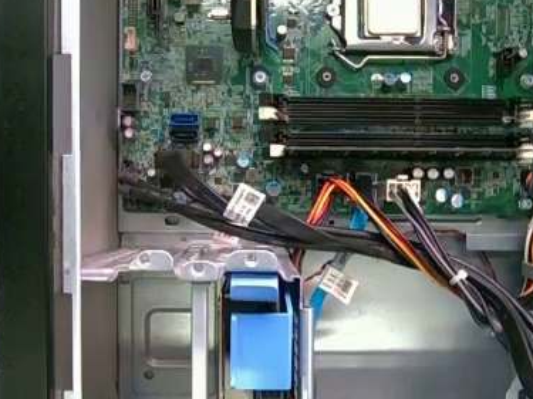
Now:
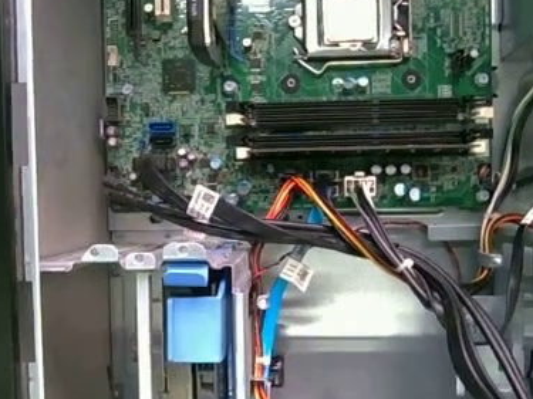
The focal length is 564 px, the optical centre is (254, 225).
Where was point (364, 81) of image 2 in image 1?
[406, 78]
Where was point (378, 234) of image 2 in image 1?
[430, 243]
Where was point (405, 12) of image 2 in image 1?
[450, 6]
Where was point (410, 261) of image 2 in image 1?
[463, 273]
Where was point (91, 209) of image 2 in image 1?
[104, 208]
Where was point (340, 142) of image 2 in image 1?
[380, 142]
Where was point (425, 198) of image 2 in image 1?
[466, 204]
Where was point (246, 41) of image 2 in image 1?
[281, 29]
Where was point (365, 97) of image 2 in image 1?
[406, 95]
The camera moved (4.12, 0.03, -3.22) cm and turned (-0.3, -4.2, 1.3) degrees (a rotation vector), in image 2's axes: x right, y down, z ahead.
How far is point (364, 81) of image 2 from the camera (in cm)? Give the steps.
Same point in image 1: (406, 78)
Lens distortion: small
Without the rotation = (406, 78) rotated by (0.3, 4.2, -1.3) degrees = (448, 67)
Shift in x = 448 - 364 = 84 px
Pixels from centre = 448 - 254 = 194 px
Depth = (focal length * move right - pixels from centre * move ahead) / shift = (564 * 4.12 - 194 * (-3.22)) / 84 = (2323.68 - (-624.68)) / 84 = 2948.36 / 84 = 35.1 cm
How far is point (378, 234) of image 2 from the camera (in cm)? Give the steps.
Same point in image 1: (430, 243)
Lens distortion: small
Without the rotation = (430, 243) rotated by (0.3, 4.2, -1.3) degrees = (477, 236)
Shift in x = 477 - 378 = 99 px
Pixels from centre = 477 - 254 = 223 px
Depth = (focal length * move right - pixels from centre * move ahead) / shift = (564 * 4.12 - 223 * (-3.22)) / 99 = (2323.68 - (-718.06)) / 99 = 3041.74 / 99 = 30.7 cm
